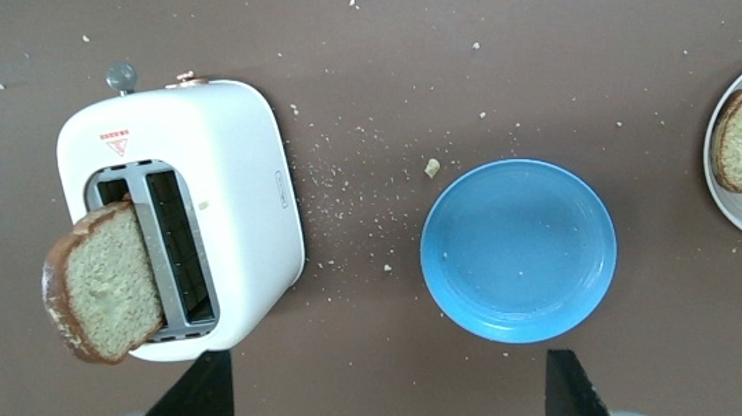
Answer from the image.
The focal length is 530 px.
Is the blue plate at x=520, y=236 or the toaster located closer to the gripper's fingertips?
The toaster.
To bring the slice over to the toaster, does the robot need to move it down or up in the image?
Up.
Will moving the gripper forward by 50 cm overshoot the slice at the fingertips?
Yes.
